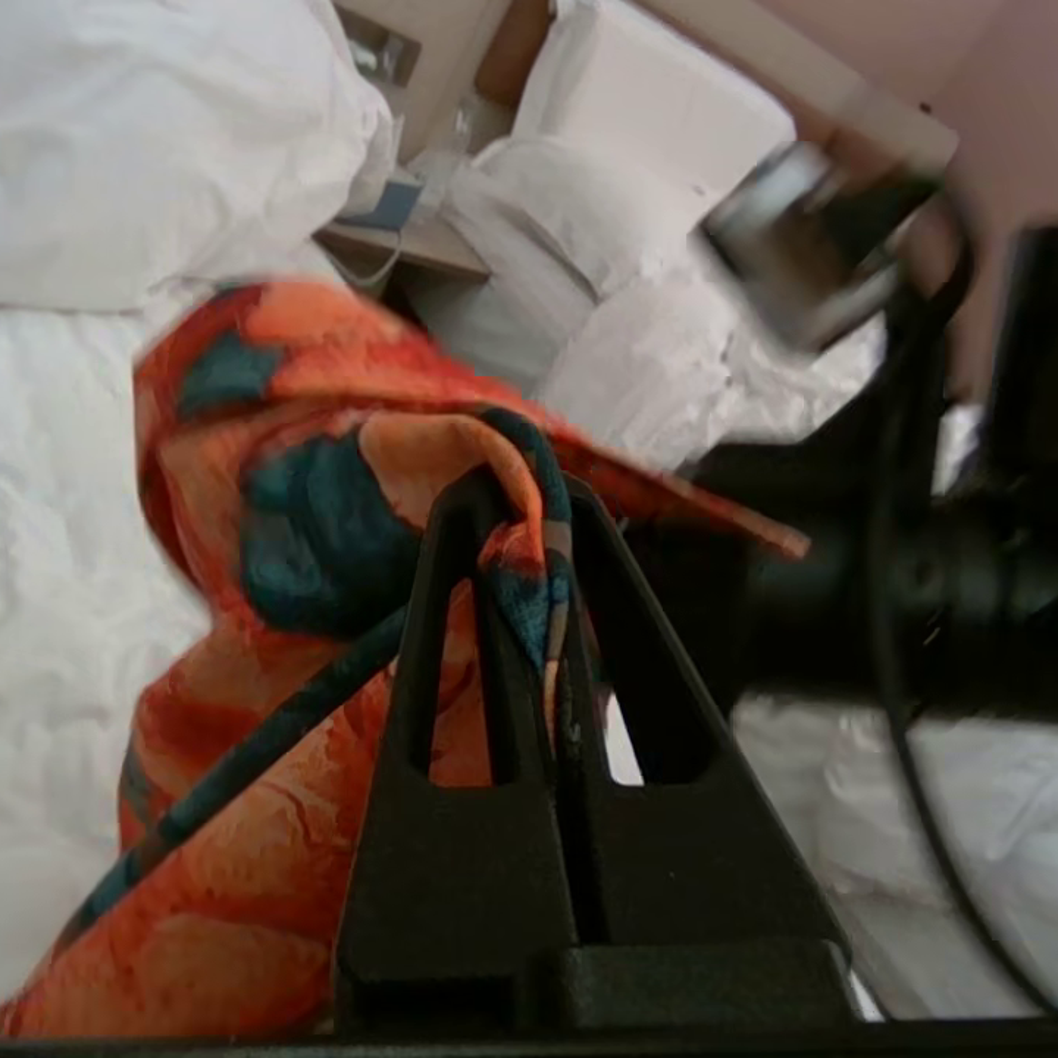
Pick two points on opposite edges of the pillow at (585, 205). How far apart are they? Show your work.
True size ~ 17.6 cm
Edges: (548, 243), (627, 164)
Apparent size = sqrt((627 - 548)**2 + (243 - 164)**2) = 112 px
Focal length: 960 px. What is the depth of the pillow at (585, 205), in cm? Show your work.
Distance = focal length * true size / apparent size = 960 * 17.6 / 112 = 150.9 cm
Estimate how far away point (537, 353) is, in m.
1.536
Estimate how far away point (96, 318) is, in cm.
87.5
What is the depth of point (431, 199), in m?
1.690
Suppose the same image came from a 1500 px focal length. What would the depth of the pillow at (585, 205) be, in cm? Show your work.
Distance = focal length * true size / apparent size = 1500 * 17.6 / 112 = 235.7 cm
